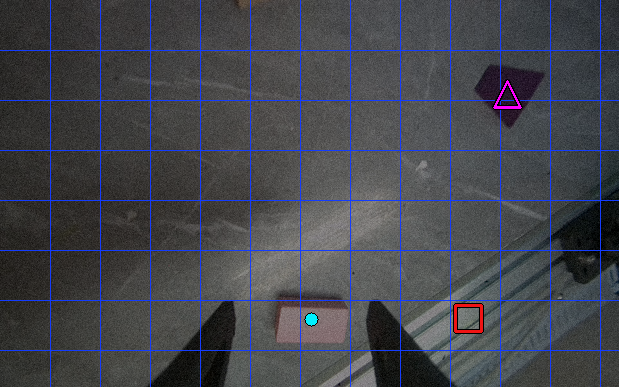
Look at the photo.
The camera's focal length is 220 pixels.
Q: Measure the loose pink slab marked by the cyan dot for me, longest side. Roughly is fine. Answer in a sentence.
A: Tip to tip, the loose pink slab marked by the cyan dot measures about 6 cm.
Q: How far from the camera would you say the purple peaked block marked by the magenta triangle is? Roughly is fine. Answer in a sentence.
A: Along the camera's viewing axis, the purple peaked block marked by the magenta triangle is 20 cm out.
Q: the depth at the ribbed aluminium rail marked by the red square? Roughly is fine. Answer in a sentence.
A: The range from the camera to the ribbed aluminium rail marked by the red square is 24 cm.
